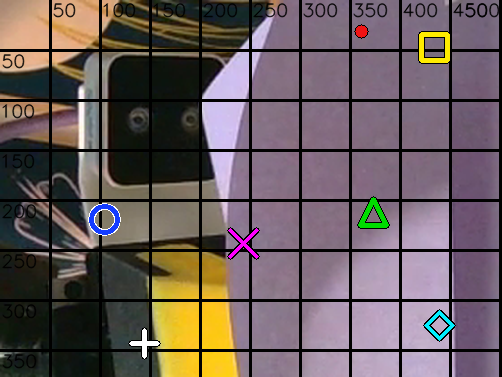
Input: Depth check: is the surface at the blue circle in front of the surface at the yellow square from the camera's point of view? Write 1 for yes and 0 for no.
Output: 0
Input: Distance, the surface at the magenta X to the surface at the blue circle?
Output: 12.9 centimetres
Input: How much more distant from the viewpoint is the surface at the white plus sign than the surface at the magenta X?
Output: 5.2 centimetres
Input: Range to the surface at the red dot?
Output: 10.6 centimetres
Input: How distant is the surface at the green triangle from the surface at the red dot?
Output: 2.8 centimetres
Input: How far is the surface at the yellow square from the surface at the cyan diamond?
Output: 4.5 centimetres
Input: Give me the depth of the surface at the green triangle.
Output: 11.2 centimetres
